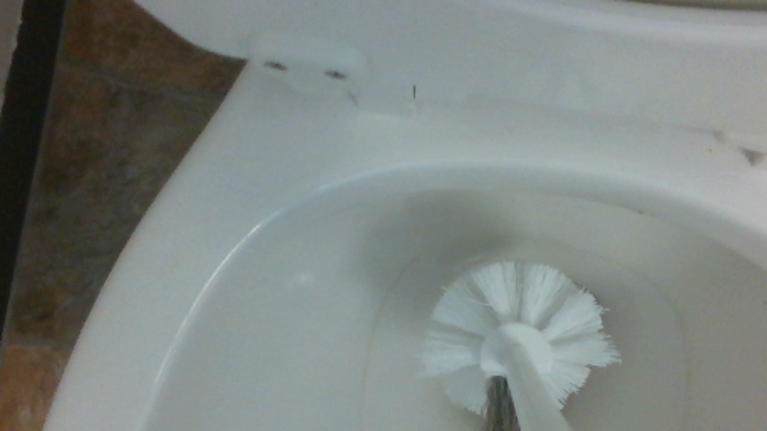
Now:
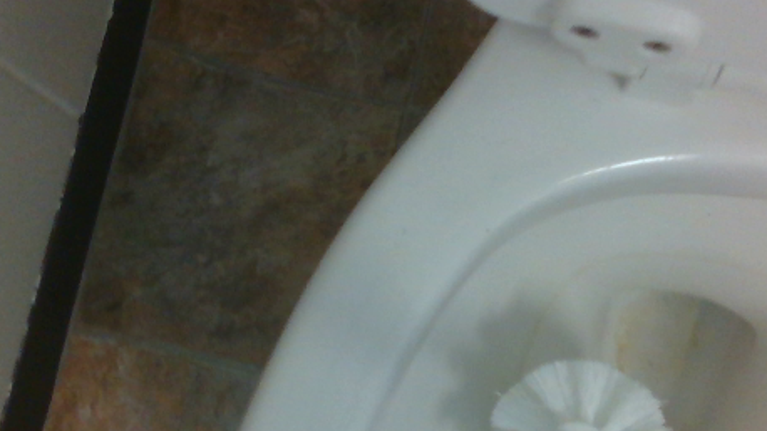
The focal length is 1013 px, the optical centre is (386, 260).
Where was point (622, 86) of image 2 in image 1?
[356, 105]
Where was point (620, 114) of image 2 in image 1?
[361, 128]
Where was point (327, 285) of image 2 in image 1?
[111, 296]
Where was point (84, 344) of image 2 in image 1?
[19, 352]
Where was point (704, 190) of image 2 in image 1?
[450, 189]
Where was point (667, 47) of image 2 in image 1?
[343, 75]
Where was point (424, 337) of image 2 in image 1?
[201, 336]
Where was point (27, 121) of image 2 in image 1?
out of view
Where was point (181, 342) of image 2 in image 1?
hidden
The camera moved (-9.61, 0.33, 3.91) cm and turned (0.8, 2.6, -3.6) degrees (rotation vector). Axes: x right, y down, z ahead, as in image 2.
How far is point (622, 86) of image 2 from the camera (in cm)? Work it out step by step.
Same point in image 1: (356, 105)
Lens distortion: small
Corrected for the turn = (356, 105) rotated by (-0.8, -2.6, 3.6) degrees = (319, 116)
Shift in x = 319 - 622 = -303 px
Pixels from centre = 319 - 386 = -67 px
Depth = (focal length · move right - pixels from centre · move ahead) / shift = (1013 · (-9.61) - (-67) · 3.91) / (-303) = (-9734.93 - (-261.97)) / (-303) = -9472.96 / (-303) = 31.3 cm
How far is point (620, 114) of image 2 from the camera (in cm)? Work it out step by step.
Same point in image 1: (361, 128)
Lens distortion: small
Corrected for the turn = (361, 128) rotated by (-0.8, -2.6, 3.6) degrees = (323, 139)
Shift in x = 323 - 620 = -297 px
Pixels from centre = 323 - 386 = -63 px
Depth = (focal length · move right - pixels from centre · move ahead) / shift = (1013 · (-9.61) - (-63) · 3.91) / (-297) = (-9734.93 - (-246.33)) / (-297) = -9488.6 / (-297) = 31.9 cm
